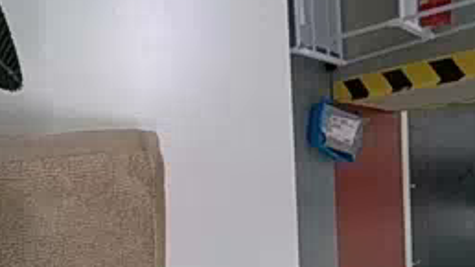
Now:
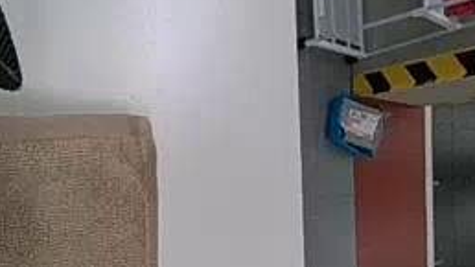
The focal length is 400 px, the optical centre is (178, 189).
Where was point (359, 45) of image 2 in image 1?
[338, 52]
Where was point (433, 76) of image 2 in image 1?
[409, 83]
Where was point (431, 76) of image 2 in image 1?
[407, 83]
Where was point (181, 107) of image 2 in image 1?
[185, 120]
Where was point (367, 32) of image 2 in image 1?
[345, 40]
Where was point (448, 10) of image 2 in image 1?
[422, 20]
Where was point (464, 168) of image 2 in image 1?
[438, 171]
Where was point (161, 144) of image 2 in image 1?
[166, 156]
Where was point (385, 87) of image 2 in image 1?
[364, 94]
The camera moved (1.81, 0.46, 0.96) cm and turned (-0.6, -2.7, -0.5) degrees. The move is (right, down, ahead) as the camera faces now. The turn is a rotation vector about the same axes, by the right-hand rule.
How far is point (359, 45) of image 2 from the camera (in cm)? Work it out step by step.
Match in image 1: (338, 52)
Lens distortion: small
Corrected for the turn = (338, 52) rotated by (0.6, 2.7, 0.5) degrees = (362, 46)
Disparity in x = 362 − 359 = 3 px, too small to triangulate
Depth ≈ 181.8 cm
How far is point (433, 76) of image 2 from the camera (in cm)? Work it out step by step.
Match in image 1: (409, 83)
Lens distortion: small
Corrected for the turn = (409, 83) rotated by (0.6, 2.7, 0.5) degrees = (437, 78)
Disparity in x = 437 − 433 = 4 px, too small to triangulate
Depth ≈ 165.8 cm
